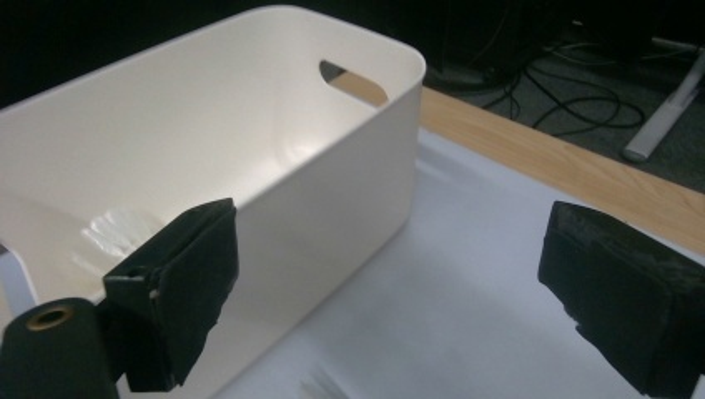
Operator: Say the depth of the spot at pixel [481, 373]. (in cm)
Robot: 23 cm
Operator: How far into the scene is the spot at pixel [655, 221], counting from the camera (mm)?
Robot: 322 mm
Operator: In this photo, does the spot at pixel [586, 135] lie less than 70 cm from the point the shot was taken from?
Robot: no
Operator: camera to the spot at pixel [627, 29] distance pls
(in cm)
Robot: 129 cm
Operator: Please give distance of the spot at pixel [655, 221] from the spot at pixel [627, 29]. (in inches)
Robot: 53 in
